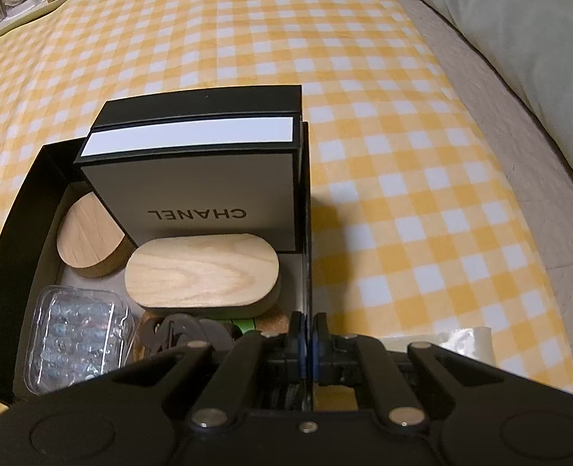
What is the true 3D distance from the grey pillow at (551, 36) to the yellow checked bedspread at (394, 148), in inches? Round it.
10
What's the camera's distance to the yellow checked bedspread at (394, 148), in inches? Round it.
10
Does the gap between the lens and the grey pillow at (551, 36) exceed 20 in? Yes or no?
no
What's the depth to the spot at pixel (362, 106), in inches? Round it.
11
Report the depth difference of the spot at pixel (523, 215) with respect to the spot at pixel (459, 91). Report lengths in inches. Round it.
-3
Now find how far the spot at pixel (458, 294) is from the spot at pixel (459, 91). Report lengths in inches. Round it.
9
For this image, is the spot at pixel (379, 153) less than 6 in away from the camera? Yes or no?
no
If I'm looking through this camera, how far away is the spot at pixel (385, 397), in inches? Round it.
2
